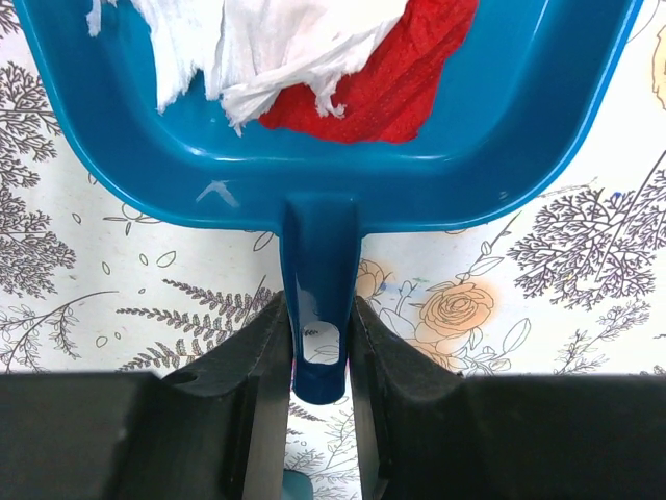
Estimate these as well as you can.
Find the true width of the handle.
19 mm
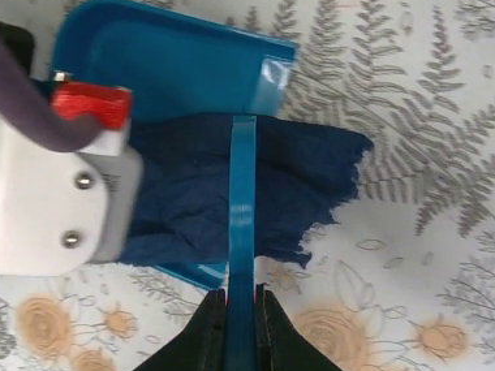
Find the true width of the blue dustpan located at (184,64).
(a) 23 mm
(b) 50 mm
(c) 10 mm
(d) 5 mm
(b) 50 mm
